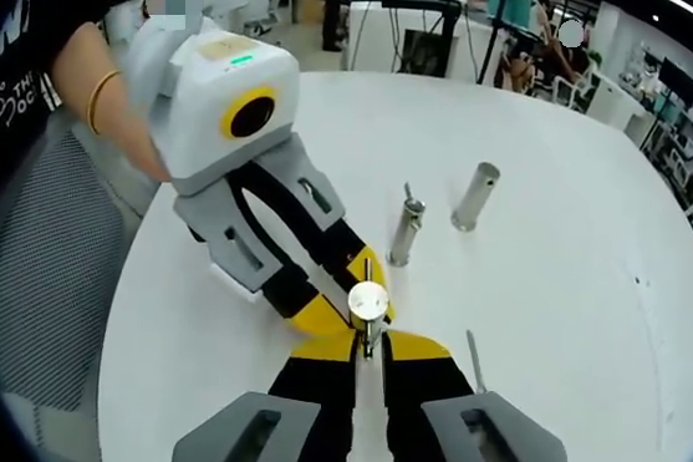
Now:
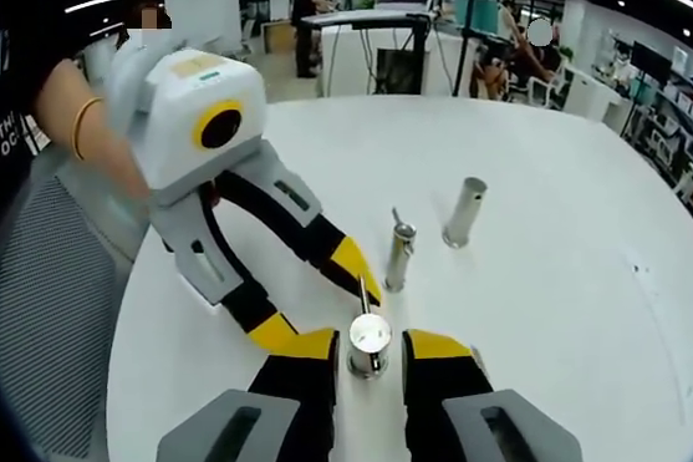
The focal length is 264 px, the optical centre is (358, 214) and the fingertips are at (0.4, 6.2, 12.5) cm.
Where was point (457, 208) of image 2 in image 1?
[468, 191]
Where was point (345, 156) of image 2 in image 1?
[364, 130]
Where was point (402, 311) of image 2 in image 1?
[404, 288]
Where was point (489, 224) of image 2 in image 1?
[498, 212]
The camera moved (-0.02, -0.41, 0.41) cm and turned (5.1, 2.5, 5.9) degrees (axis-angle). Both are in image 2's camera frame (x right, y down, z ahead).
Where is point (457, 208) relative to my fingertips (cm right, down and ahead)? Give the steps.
In image 1: (468, 191)
Lens distortion: small
Without the rotation = (468, 191) rotated by (-5.1, -2.5, -5.9) degrees = (452, 204)
Parallax in x = 452 - 457 = -5 px, too small to triangulate
Depth by eye ≈ 20.8 cm
Right of the camera ≈ 8.2 cm
Down from the camera ≈ -0.5 cm
Offset = (right, down, depth) - fingertips = (8.2, -0.5, 20.8) - (0.4, 6.2, 12.5) = (7.8, -6.7, 8.3) cm
Between the fingers? no
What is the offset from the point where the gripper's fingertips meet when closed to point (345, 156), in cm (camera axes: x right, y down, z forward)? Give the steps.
In image 1: (364, 130)
Lens distortion: small
Without the rotation = (364, 130) rotated by (-5.1, -2.5, -5.9) degrees = (345, 156)
Parallax in x = 345 - 345 = 0 px, too small to triangulate
Depth by eye ≈ 32.9 cm
Right of the camera = (x - centre x) * depth / focal length = (345 - 358) * 32.9 / 264 = -1.6 cm
Down from the camera = (y - centre y) * depth / focal length = (156 - 214) * 32.9 / 264 = -7.2 cm
Offset = (right, down, depth) - fingertips = (-1.6, -7.2, 32.9) - (0.4, 6.2, 12.5) = (-2.0, -13.4, 20.4) cm
Between the fingers? no
